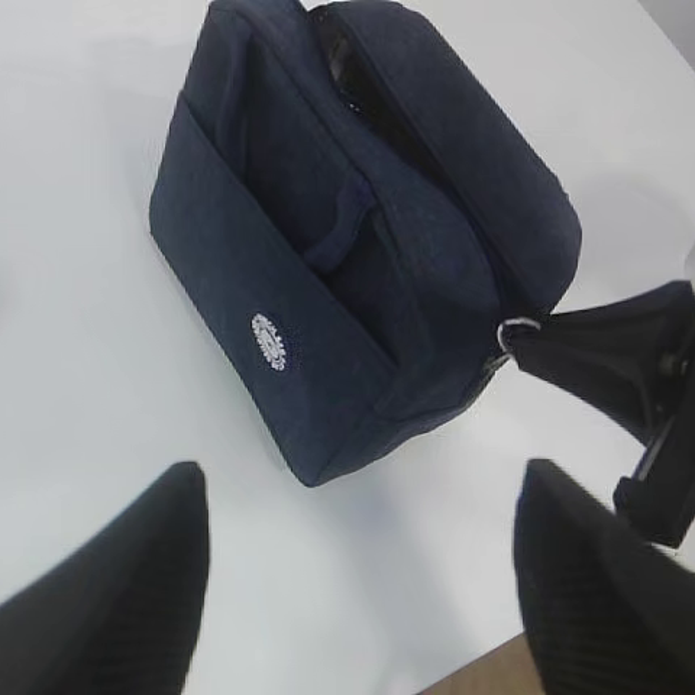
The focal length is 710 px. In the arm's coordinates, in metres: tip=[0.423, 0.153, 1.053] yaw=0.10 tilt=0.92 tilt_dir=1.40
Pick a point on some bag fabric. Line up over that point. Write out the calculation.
Bag fabric: pixel (355, 213)
Where the gripper would land: (166, 653)
Error right in the picture ≈ 0.037 m
Error up in the picture ≈ 0.154 m
Picture right, in the arm's axes = (cos(yaw), sin(yaw)) = (cos(0.10), sin(0.10)) = (0.995, 0.100)
Picture up, in the arm's axes = (-sin(yaw), cos(yaw)) = (-0.100, 0.995)
Move = error right × picture right + error up × picture up = 0.037 × (0.995, 0.100) + 0.154 × (-0.100, 0.995) = (0.021, 0.157) m
Target = tip + move = (0.423, 0.153) + (0.021, 0.157) = (0.444, 0.310) m
Length of the move = √(0.021² + 0.157²) = 0.158 m
Lined up before moving (within 0.02 m)? 0.158 ≥ 0.02, so no
